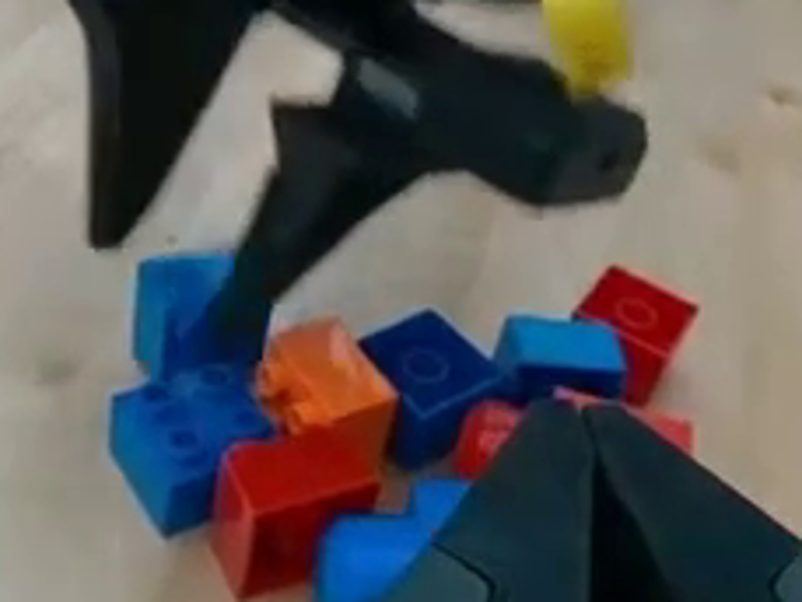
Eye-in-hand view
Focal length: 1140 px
Q1. As the image shows it, is the red block located at <299, 477> left or right of the small blue cube located at <555, 351>?
A1. Left.

Q2. In the image, is the red block located at <299, 477> up or down from the blue block located at <439, 372>?
A2. Down.

Q3. Going by the photo, to move the blue block located at <439, 372> to where the red block located at <299, 477> is, would you go right or left?
A3. Left.

